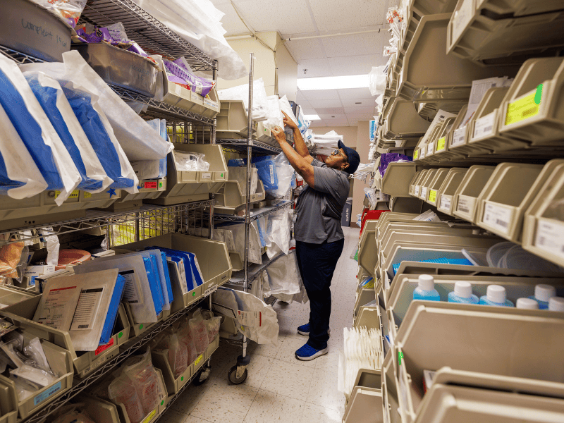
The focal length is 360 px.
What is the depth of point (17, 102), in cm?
89.5
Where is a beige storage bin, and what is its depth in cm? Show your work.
Pixel: (438, 65)
Opposite edges: (406, 51), (512, 75)
Span in the image = sqrt((512 - 406)**2 + (75 - 51)**2) = 109 px
Actual span ~ 34.1 cm
Depth = focal length * actual span / span in the image = 360 * 34.1 / 109 = 112.6 cm
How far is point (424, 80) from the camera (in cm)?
113.1
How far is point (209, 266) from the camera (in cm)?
208.4
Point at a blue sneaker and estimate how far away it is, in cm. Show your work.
Pixel: (309, 352)
Opposite edges: (295, 354), (328, 350)
Span in the image = sqrt((328 - 295)**2 + (354 - 350)**2) = 33 px
Actual span ~ 24.2 cm
Depth = focal length * actual span / span in the image = 360 * 24.2 / 33 = 264.0 cm
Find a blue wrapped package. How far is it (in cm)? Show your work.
Pixel: (68, 131)
Opposite edges: (36, 72), (101, 190)
Span in the image = sqrt((101 - 36)**2 + (190 - 72)**2) = 135 px
Actual span ~ 37.5 cm
Depth = focal length * actual span / span in the image = 360 * 37.5 / 135 = 100.0 cm
